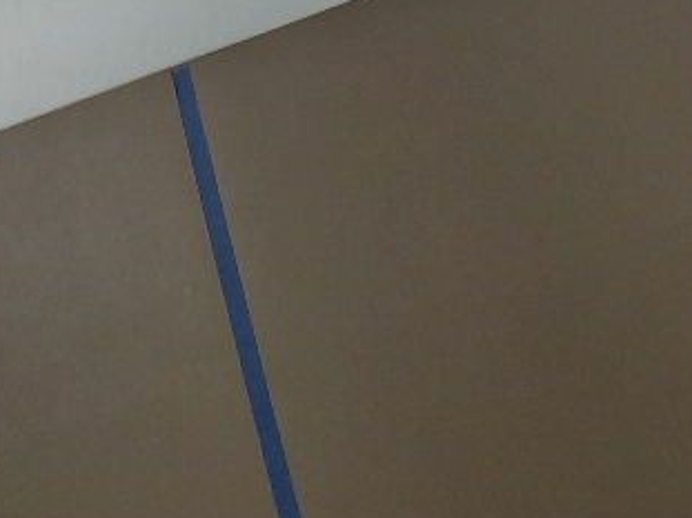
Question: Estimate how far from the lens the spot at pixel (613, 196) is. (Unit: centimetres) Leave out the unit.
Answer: 45.6

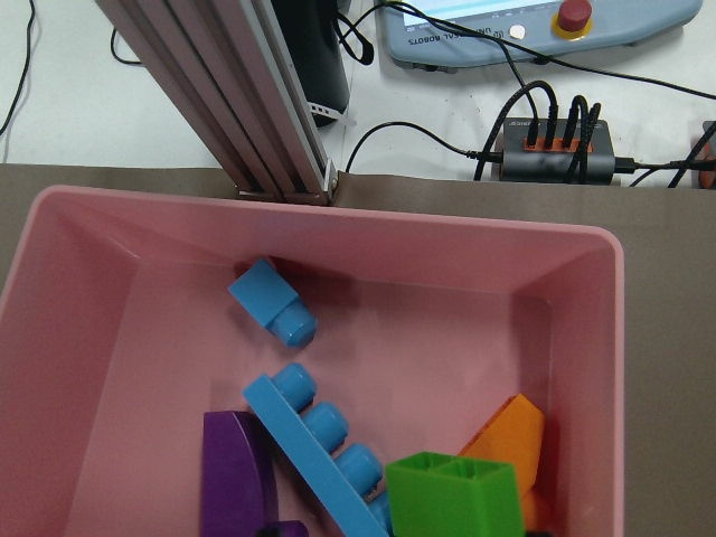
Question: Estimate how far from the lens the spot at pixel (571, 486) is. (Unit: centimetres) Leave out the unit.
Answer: 27.4

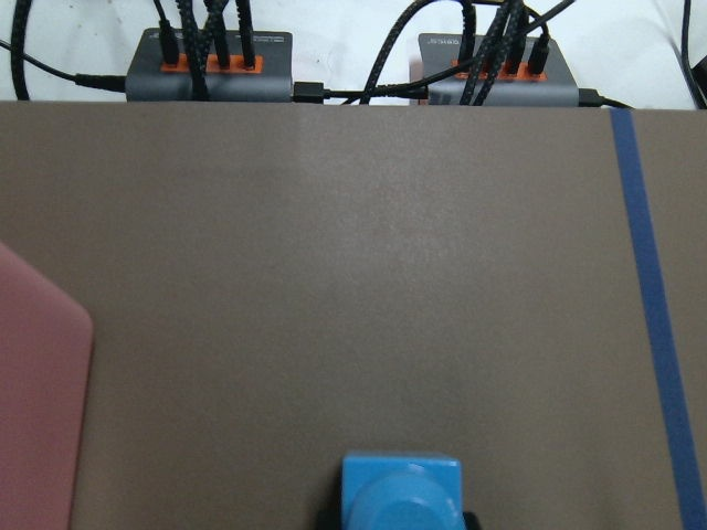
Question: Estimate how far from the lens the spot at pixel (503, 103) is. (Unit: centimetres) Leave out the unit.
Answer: 31.3

